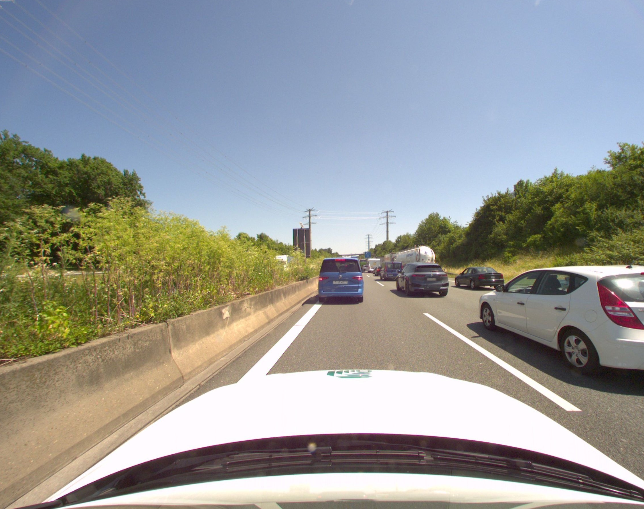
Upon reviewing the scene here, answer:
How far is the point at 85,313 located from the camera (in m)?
3.26

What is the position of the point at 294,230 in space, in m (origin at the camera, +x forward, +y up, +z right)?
(20.47, 1.73, -1.91)

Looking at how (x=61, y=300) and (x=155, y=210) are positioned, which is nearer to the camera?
(x=61, y=300)

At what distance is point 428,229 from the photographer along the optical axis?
72732mm

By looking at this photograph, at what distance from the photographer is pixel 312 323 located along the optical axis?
734 cm

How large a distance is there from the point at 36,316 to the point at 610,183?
1386 inches

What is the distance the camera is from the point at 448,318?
295 inches

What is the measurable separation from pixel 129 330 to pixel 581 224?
31.5m

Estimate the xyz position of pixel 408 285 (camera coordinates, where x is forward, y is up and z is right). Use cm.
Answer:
(1362, -155, 437)

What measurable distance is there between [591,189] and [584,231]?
520 cm

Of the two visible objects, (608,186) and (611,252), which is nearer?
(611,252)

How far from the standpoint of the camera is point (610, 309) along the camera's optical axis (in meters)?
3.10

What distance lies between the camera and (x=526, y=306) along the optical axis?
15.2ft

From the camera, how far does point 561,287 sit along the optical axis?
4487 mm

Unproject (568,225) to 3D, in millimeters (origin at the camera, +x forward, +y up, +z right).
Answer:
(25661, 2897, 24496)

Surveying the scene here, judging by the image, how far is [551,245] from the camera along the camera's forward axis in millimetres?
28697

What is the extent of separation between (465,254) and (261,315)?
46.9 metres

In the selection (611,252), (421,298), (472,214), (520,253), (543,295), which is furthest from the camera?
(472,214)

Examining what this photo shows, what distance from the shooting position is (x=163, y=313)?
409cm

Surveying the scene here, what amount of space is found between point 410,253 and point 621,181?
65.0ft

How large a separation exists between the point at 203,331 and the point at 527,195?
4815cm

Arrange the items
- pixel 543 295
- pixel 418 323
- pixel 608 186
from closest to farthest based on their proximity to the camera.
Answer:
1. pixel 543 295
2. pixel 418 323
3. pixel 608 186

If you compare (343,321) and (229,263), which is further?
(343,321)
